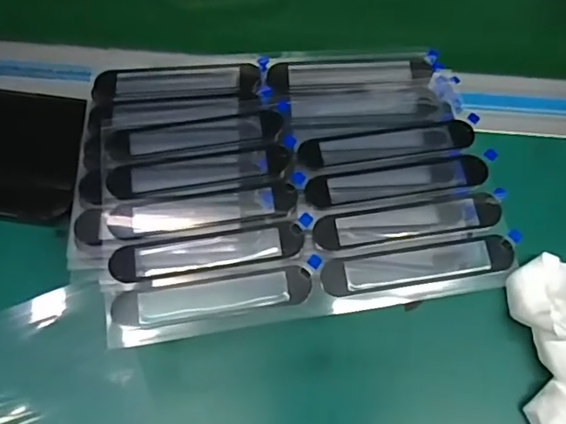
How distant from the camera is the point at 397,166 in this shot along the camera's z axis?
247 millimetres

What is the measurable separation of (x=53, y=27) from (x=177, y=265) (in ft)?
1.235

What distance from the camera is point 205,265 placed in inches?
9.00

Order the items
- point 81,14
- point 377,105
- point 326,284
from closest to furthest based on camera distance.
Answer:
point 326,284 → point 377,105 → point 81,14

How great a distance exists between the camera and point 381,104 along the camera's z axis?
0.259 m

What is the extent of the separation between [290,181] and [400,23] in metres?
0.647

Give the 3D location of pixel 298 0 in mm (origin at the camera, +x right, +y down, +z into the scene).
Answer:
(22, -312, 797)

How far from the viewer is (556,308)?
0.261 meters

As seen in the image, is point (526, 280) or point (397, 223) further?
point (526, 280)

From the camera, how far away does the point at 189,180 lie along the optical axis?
0.803ft

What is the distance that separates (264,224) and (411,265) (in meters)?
0.066

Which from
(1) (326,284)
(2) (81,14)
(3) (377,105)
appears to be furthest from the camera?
(2) (81,14)

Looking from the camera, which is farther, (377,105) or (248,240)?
(377,105)

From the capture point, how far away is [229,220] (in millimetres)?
235

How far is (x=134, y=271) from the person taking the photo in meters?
0.226

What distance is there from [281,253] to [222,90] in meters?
0.090

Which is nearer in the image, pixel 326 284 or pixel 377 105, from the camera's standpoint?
pixel 326 284

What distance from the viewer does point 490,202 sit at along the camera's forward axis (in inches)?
9.26

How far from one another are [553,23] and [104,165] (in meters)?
0.648

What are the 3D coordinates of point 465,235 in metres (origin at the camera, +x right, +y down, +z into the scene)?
(0.078, 0.010, 0.234)

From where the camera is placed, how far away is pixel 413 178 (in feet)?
0.801

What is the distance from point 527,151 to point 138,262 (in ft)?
1.486

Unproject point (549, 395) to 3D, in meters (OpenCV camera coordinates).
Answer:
(0.115, 0.079, 0.240)
